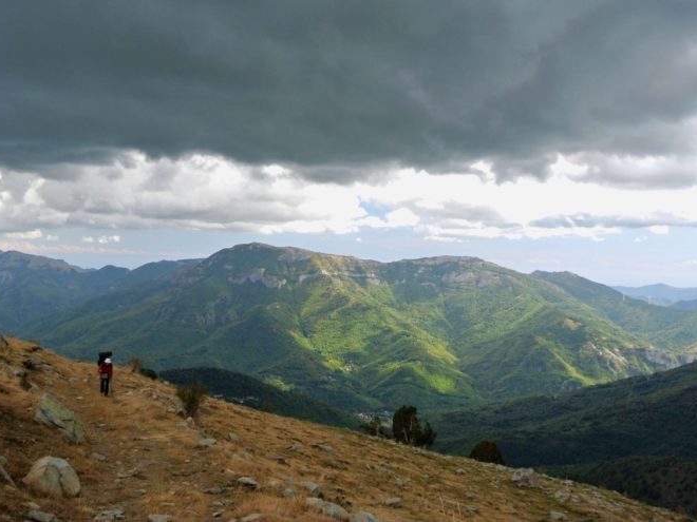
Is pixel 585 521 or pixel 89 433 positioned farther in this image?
pixel 585 521

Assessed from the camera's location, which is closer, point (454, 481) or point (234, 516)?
point (234, 516)

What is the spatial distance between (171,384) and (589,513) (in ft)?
133

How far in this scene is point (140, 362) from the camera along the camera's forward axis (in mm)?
57446

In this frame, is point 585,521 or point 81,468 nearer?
point 81,468

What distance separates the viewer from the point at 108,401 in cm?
3559

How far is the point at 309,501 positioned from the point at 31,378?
1006 inches

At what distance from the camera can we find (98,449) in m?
25.2

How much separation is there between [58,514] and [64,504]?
1.02 metres

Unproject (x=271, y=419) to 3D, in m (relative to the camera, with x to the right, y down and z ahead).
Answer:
(-8.17, 16.75, 53.48)

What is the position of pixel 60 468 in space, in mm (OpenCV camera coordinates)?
(-11104, 8023, 19023)

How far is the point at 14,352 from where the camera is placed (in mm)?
41505

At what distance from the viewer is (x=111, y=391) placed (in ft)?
130

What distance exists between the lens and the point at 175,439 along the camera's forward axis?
28.3 metres

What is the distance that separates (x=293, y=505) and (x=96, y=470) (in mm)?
9427

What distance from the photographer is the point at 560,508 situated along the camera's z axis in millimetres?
40346

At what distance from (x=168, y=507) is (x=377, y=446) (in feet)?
120

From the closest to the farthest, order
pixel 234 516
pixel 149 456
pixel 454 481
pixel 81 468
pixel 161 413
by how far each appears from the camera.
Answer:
pixel 234 516 → pixel 81 468 → pixel 149 456 → pixel 161 413 → pixel 454 481

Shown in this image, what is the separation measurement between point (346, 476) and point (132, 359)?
32784 millimetres

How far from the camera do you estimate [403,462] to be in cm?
4605

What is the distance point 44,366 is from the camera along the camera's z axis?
133 ft

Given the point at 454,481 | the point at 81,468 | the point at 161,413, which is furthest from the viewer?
the point at 454,481

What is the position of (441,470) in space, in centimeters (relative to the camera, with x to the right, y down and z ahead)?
(824, 1877, 4610)
